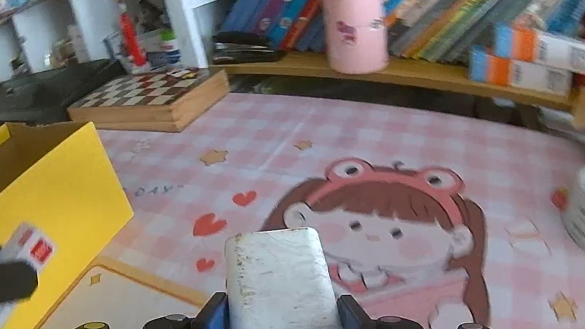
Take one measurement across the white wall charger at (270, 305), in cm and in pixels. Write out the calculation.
True size ≈ 3.6 cm
Endpoints: (229, 309), (336, 300)
Size in pixels = √((336 − 229)² + (309 − 300)²) = 107 px
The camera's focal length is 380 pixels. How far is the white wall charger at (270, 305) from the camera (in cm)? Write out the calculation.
Depth = focal length × true size / size in pixels = 380 × 3.6 / 107 = 12.8 cm
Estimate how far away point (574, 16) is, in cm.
33.7
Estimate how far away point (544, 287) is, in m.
0.233
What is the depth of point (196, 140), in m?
0.491
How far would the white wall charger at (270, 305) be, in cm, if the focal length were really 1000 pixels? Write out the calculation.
Depth = focal length × true size / size in pixels = 1000 × 3.6 / 107 = 33.6 cm
